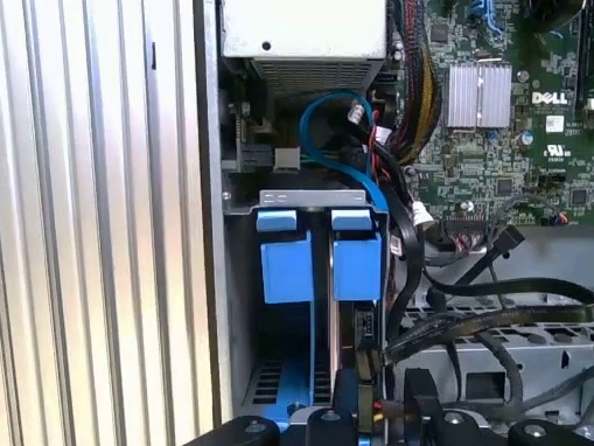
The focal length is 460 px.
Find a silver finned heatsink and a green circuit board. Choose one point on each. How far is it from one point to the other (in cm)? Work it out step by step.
Silver finned heatsink: pixel (480, 95), depth ≈ 31.8 cm
Green circuit board: pixel (577, 157), depth ≈ 33.6 cm
Offset in the image plane ≈ 8.6 cm
Depth offset = 33.6 − 31.8 = 1.8 cm
Straight-line distance = √(offset in the image plane² + depth offset²) = √(8.6² + 1.8²) = 8.8 cm
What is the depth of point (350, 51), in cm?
17.5
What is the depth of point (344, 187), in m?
0.250
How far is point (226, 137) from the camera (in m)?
0.198
